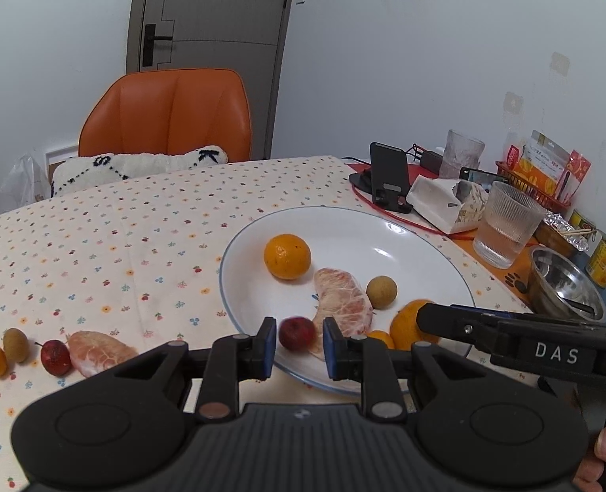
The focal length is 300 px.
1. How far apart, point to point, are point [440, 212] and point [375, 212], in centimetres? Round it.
9 centimetres
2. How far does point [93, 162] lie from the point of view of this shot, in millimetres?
551 millimetres
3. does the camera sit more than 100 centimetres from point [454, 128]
nope
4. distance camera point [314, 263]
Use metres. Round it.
0.27 metres
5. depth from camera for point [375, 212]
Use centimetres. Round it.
40 centimetres
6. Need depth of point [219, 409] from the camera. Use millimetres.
60 millimetres
